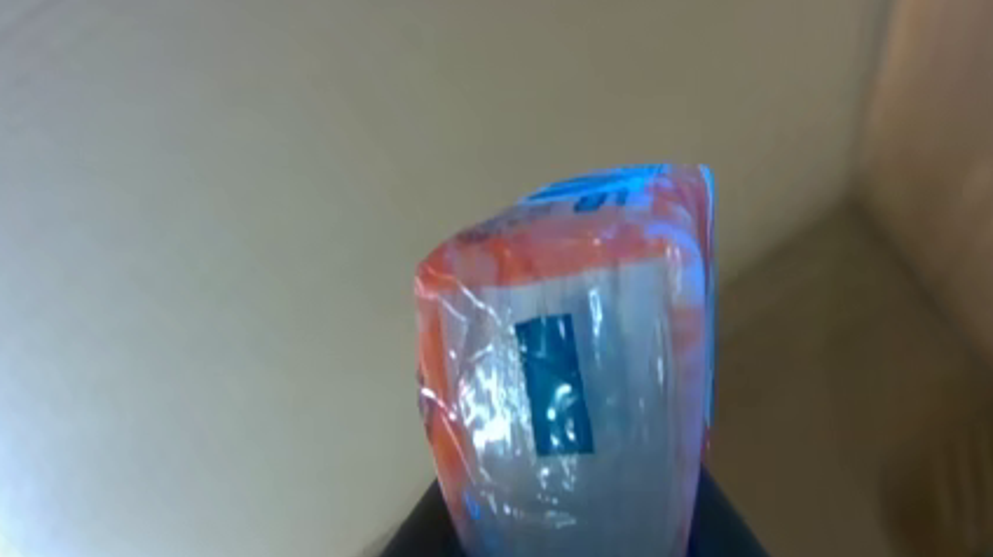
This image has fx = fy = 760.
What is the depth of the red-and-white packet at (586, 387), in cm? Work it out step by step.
Real span ≈ 2.7 cm
Opposite edges: (422, 387), (710, 387)
Span in pixels = 710 − 422 = 288 px
Depth = focal length × real span / span in pixels = 760 × 2.7 / 288 = 7.1 cm
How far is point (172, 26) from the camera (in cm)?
20.4
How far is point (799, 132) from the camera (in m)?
0.56
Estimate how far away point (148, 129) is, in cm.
23.0
